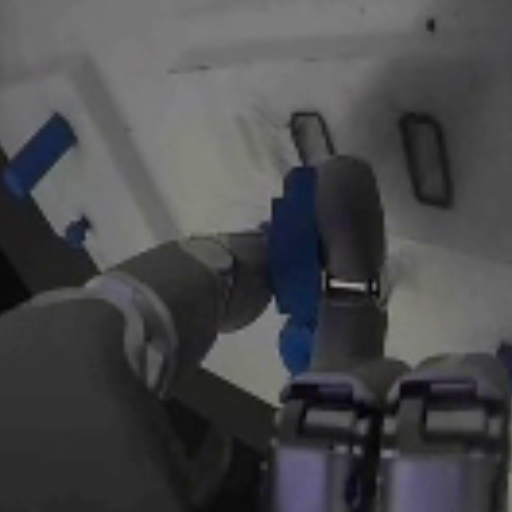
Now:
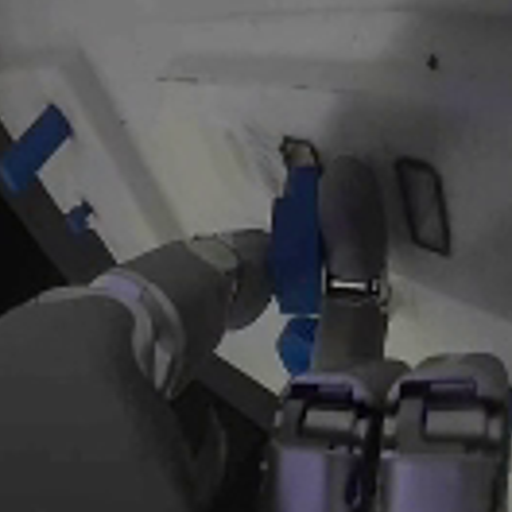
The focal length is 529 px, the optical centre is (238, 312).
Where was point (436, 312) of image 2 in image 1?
[435, 273]
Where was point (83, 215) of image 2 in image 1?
[80, 230]
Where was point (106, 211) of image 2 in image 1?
[104, 219]
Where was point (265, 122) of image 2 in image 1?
[276, 100]
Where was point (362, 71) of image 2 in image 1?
[368, 42]
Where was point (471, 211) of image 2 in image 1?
[470, 159]
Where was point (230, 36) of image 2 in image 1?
[241, 25]
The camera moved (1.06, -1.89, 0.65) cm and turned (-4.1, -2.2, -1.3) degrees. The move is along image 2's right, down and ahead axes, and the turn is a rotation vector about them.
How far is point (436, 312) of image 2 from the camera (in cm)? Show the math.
Same point in image 1: (435, 273)
Lens distortion: too large to triangulate
Depth by eye ≈ 15.6 cm
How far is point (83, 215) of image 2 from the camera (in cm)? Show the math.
Same point in image 1: (80, 230)
Lens distortion: too large to triangulate
Depth by eye ≈ 30.5 cm
